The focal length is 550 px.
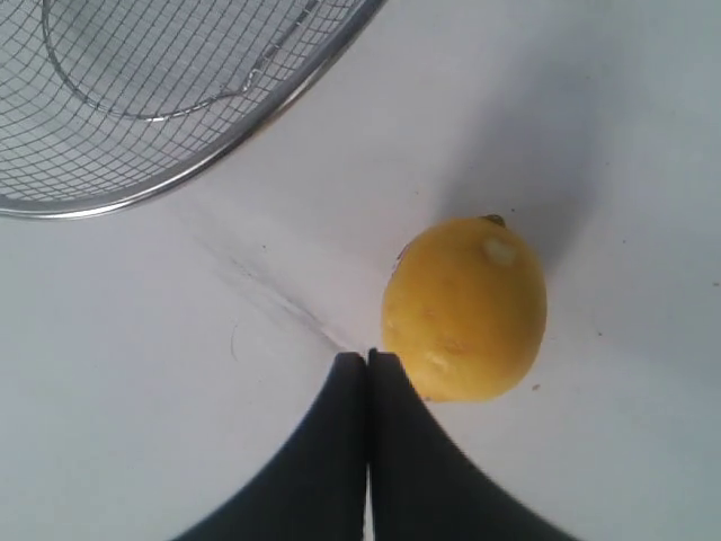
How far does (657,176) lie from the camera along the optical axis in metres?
0.223

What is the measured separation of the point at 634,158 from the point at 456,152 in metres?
0.070

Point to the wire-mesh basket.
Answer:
(169, 115)

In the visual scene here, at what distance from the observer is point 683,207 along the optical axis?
221 mm

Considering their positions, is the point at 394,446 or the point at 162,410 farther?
the point at 162,410

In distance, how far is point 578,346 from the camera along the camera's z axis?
22.1 cm

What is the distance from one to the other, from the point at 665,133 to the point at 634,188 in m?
0.025

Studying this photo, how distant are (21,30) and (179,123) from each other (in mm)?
85

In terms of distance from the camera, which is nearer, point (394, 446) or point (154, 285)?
point (394, 446)

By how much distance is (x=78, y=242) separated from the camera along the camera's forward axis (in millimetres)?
252

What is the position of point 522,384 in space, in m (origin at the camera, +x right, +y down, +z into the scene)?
(0.065, 0.056, 0.223)

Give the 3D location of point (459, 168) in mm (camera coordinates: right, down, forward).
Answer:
(42, -32, 233)

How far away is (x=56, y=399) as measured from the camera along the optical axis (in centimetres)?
24.6

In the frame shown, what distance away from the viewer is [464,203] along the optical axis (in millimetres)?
231

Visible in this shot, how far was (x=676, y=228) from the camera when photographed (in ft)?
0.725

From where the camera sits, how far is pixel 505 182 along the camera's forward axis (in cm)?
23.0

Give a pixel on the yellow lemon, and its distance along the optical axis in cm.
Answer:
[464,308], 17.4 cm

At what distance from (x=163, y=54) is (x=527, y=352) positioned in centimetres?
20.0

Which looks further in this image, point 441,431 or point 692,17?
point 692,17
